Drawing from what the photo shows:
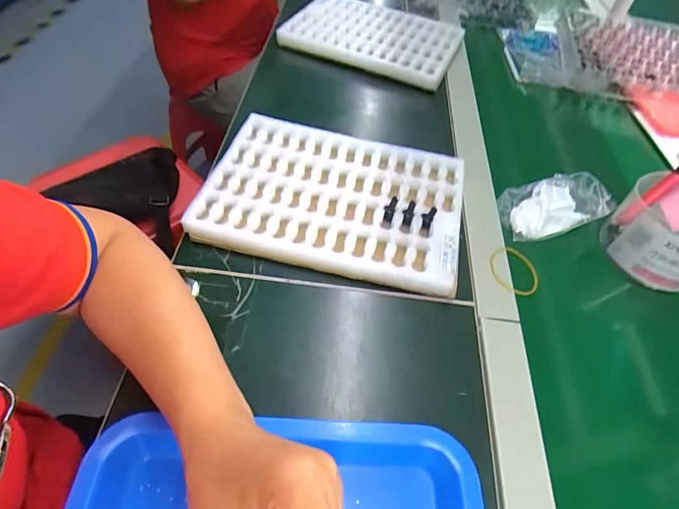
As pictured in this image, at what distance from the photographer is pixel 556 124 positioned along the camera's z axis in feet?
2.36

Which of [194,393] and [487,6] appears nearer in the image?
[194,393]

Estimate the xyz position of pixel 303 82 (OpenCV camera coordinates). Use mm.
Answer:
(-65, -308, 716)

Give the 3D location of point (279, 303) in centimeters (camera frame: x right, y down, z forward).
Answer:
(-5.6, 4.7, 37.8)

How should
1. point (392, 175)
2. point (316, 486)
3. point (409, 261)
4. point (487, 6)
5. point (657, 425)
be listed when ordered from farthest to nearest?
point (487, 6) → point (657, 425) → point (392, 175) → point (409, 261) → point (316, 486)

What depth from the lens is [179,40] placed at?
0.91 metres

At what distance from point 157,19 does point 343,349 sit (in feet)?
3.13

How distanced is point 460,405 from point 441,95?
1.535 ft

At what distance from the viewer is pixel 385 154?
0.48m

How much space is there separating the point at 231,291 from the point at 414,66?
1.464 ft

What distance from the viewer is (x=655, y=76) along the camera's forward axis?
2.044 feet

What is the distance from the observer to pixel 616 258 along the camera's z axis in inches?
17.18

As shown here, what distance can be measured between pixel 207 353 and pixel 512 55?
0.72m

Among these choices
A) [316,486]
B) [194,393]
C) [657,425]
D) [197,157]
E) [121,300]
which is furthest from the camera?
[197,157]

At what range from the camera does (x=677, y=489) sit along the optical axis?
684mm

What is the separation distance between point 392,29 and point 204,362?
2.000 feet

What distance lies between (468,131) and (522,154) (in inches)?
11.19

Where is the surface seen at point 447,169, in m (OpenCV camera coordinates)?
(0.125, -0.099, 0.466)

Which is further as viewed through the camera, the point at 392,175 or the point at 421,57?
the point at 421,57

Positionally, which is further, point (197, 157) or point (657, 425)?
point (197, 157)

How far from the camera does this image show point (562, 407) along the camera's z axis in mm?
761

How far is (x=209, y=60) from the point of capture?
2.970ft

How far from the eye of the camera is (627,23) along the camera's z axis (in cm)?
72.4
